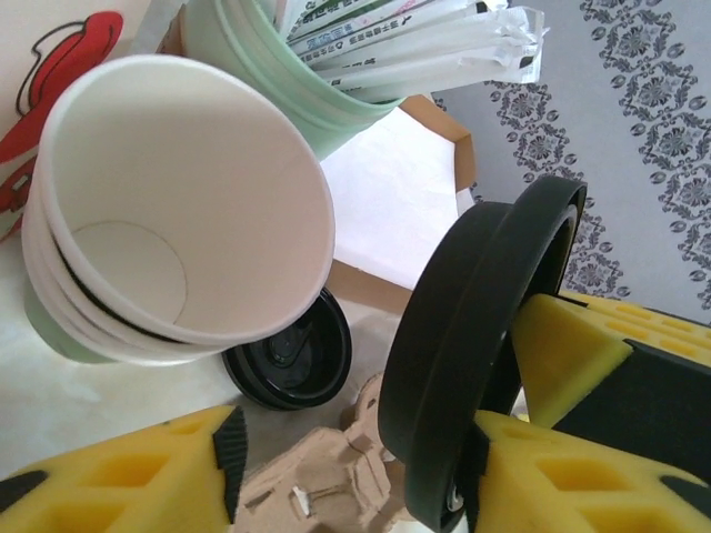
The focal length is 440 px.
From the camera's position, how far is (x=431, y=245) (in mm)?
411

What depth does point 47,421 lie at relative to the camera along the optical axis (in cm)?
21.1

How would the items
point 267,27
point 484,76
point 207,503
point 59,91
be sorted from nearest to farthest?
1. point 207,503
2. point 59,91
3. point 267,27
4. point 484,76

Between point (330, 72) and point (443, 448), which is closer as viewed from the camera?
point (443, 448)

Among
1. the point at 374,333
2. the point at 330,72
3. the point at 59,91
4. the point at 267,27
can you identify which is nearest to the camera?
the point at 59,91

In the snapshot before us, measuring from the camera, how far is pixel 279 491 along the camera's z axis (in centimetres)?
27.7

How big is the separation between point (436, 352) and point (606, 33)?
0.565 meters

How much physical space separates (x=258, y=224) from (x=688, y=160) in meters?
0.513

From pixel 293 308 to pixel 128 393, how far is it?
0.155 meters

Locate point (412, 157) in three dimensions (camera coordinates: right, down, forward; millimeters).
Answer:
(64, -112, 431)

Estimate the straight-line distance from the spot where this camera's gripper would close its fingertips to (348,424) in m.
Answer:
0.230

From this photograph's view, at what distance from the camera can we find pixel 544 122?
0.555 m

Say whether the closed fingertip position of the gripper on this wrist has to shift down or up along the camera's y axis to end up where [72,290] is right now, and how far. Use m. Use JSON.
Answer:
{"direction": "up", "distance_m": 0.029}

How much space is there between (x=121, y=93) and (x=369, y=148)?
11.05 inches

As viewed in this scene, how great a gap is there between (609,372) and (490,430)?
4.6 centimetres

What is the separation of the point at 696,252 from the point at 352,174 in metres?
0.408

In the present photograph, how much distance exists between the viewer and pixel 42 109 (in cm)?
12.8

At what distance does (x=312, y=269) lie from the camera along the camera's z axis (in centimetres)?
14.6

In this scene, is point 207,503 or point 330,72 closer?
point 207,503

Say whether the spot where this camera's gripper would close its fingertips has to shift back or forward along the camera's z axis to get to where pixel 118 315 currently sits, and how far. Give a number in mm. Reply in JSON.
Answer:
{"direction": "forward", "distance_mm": 22}

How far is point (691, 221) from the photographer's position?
47.9 cm

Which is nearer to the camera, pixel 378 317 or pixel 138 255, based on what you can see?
pixel 138 255

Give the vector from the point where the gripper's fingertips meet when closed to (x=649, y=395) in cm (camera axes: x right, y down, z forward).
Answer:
(6.9, -0.5, 0.6)

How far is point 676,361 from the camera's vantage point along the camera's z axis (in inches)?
3.82

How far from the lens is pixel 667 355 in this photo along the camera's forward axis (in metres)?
0.099

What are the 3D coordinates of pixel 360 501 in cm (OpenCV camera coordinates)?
(0.8, 14.6, 27.4)

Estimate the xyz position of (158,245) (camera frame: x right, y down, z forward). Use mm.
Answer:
(-92, -12, 211)
